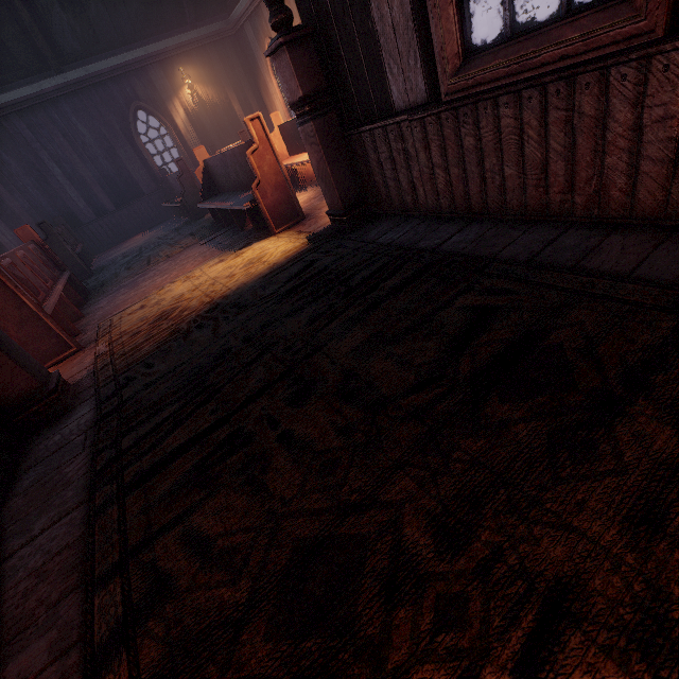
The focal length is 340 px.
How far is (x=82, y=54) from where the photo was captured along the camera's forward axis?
9.15 meters

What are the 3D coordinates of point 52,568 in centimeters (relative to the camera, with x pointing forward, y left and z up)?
(152, 128, -102)

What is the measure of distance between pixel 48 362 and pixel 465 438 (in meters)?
4.29

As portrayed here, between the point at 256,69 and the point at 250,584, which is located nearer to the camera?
the point at 250,584

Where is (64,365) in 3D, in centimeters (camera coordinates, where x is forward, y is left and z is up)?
(359, 291, -27)

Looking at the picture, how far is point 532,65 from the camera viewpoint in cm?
185

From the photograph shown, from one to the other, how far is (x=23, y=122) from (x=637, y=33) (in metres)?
13.0

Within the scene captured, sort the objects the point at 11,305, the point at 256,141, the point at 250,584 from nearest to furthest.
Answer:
the point at 250,584, the point at 11,305, the point at 256,141

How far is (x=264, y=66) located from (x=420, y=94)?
10.9 metres

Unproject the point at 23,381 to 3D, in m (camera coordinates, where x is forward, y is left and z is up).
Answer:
(2.54, 2.36, -0.31)

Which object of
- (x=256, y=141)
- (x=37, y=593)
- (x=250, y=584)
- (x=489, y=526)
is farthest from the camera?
(x=256, y=141)

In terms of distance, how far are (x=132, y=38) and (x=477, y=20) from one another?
9658 mm

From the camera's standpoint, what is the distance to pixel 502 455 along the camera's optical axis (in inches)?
45.7

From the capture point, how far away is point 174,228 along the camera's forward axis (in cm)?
855

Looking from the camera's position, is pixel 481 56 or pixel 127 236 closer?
pixel 481 56

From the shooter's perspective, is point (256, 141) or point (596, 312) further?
point (256, 141)

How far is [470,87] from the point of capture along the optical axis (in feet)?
7.13

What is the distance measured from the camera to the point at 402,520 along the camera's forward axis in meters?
1.11

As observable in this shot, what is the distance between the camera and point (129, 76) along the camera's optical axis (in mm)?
9805

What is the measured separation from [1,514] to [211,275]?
280 cm

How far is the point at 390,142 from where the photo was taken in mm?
3018

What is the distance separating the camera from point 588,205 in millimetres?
2078

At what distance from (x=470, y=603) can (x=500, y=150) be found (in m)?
2.54
